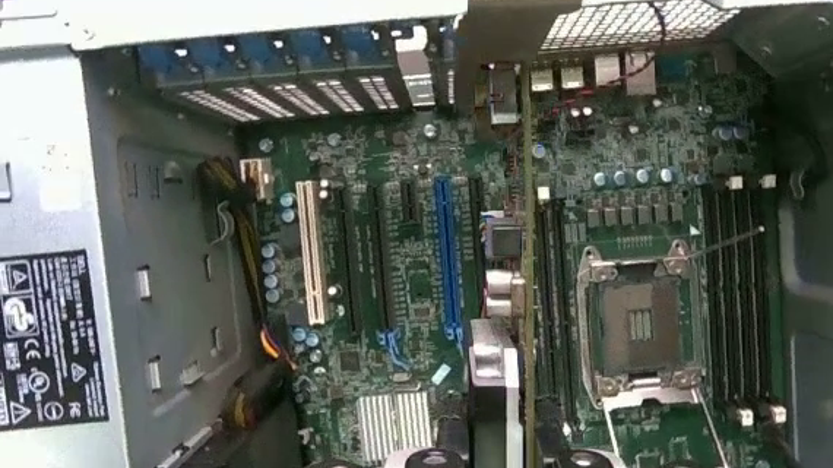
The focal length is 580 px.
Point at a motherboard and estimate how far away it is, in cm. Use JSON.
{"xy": [395, 217], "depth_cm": 35.3}
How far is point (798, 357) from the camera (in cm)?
34.9
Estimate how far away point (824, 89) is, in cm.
30.2
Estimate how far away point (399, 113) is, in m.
0.351
